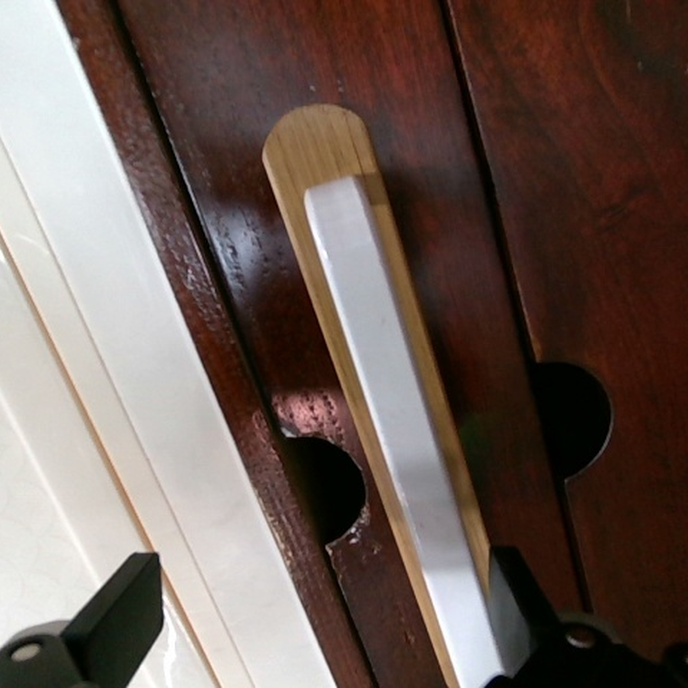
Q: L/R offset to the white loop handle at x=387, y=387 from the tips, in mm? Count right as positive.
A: 18
